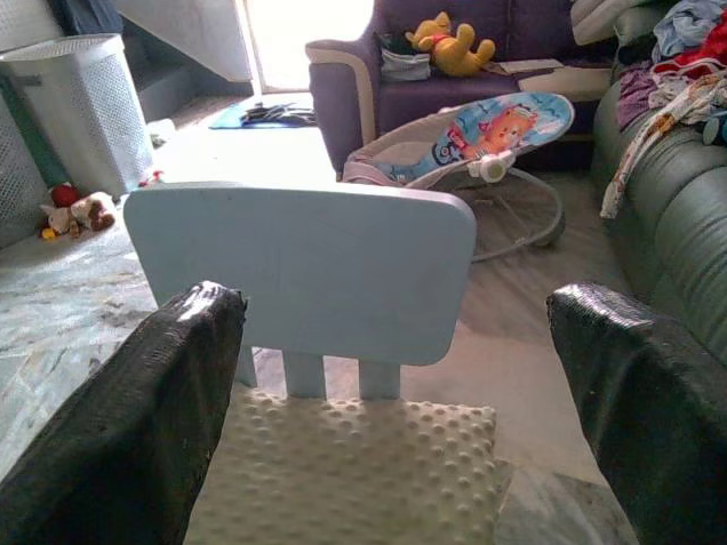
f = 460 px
Operator: Ranking the point at x=261, y=326 and the pillow at x=351, y=474 by distance from the camera, which comes out farther? Return JSON.
Robot: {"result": "point at x=261, y=326"}
Operator: The point at x=694, y=383 is how far from the camera, in mm? Return JSON.
Robot: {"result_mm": 63}
Operator: How far back is the point at x=446, y=45 relative to the point at x=413, y=250, as seen by the camera, in mm? Return JSON.
Robot: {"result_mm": 1198}
Operator: What's the distance to the point at x=508, y=490 from the camera position, in mm? Return JSON.
Robot: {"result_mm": 869}
Operator: How far are the point at x=656, y=46 and the point at x=349, y=427 from each other, in mm? Return JSON.
Robot: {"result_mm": 1259}
Operator: Of the point at x=349, y=427 and the point at x=656, y=46, which sits deeper in the scene? Return JSON.
Robot: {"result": "point at x=656, y=46"}
Operator: The point at x=413, y=250 is how far from the point at x=508, y=490, in mm? Return JSON.
Robot: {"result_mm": 636}
